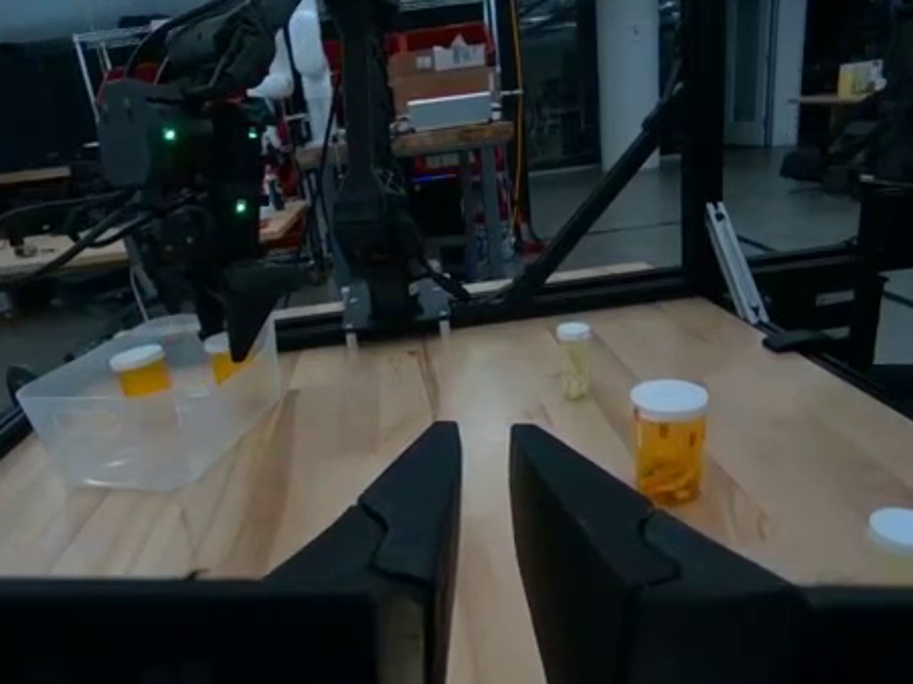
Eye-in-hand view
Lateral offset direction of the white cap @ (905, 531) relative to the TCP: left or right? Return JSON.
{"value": "right"}
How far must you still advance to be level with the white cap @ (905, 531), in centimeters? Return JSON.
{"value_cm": 12.9}
